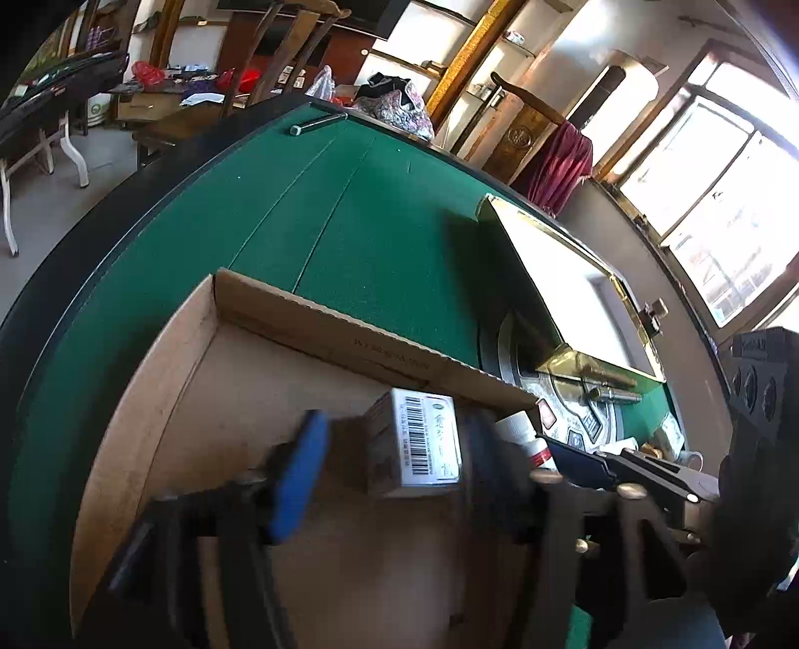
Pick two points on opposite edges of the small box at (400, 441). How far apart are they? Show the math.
True size ~ 4.3 cm
Endpoints: (367, 443), (458, 440)
Apparent size = sqrt((458 - 367)**2 + (443 - 440)**2) = 91 px
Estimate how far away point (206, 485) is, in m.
0.104
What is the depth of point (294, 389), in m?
0.148
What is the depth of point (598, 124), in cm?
117.1
